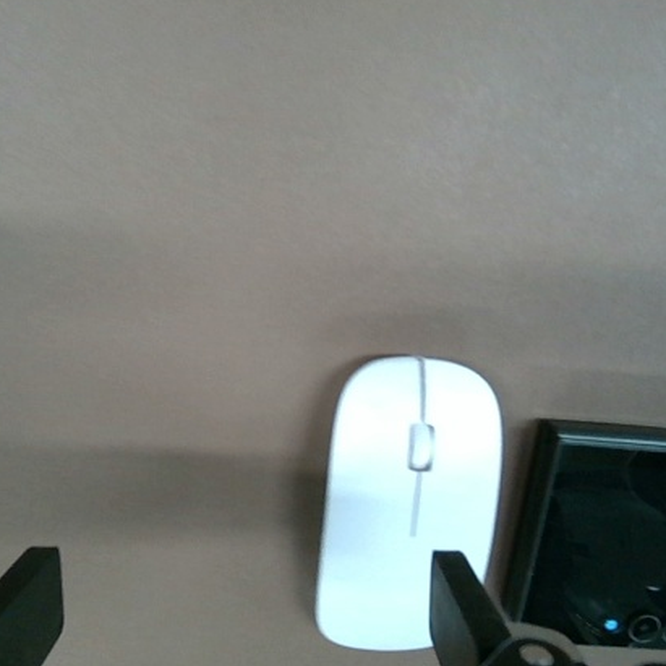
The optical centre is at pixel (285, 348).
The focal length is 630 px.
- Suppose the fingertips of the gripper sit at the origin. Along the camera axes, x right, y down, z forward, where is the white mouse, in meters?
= [0.051, -0.014, 0.041]
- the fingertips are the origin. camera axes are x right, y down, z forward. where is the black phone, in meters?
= [0.132, 0.003, 0.060]
